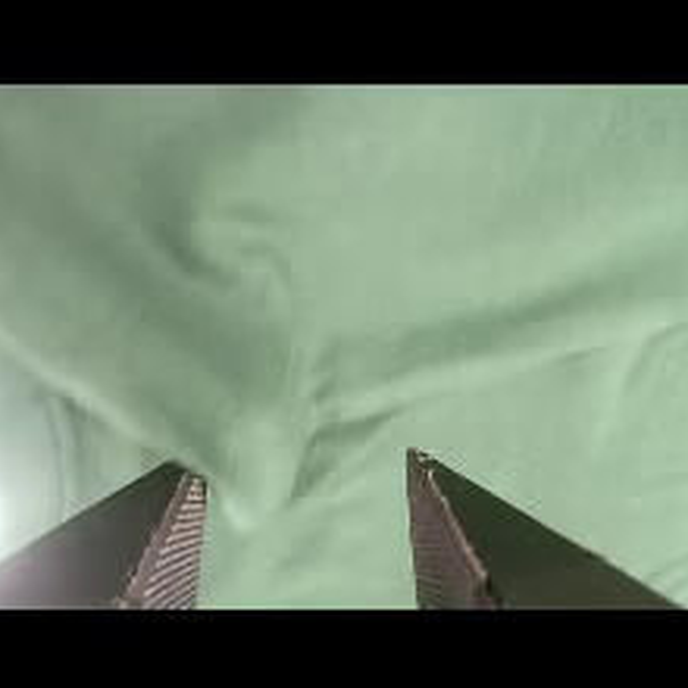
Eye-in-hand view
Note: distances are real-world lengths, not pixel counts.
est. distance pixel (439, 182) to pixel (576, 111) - 0.04 m.
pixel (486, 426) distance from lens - 0.25 m.
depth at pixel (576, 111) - 0.21 m.
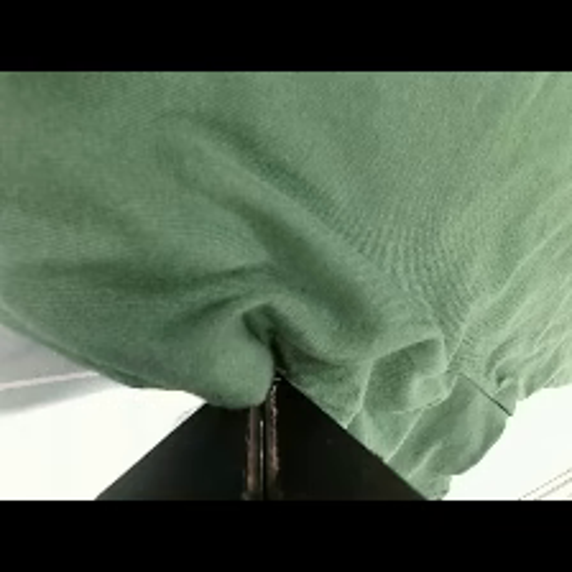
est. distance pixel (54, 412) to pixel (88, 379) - 0.01 m.
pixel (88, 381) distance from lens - 0.13 m.
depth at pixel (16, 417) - 0.13 m.
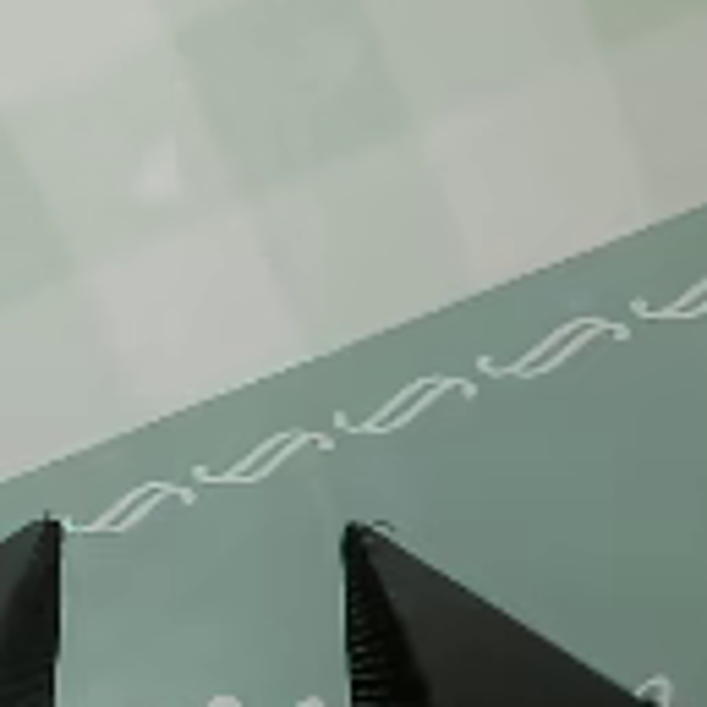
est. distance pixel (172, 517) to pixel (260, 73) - 0.11 m.
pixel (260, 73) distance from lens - 0.28 m.
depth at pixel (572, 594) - 0.32 m.
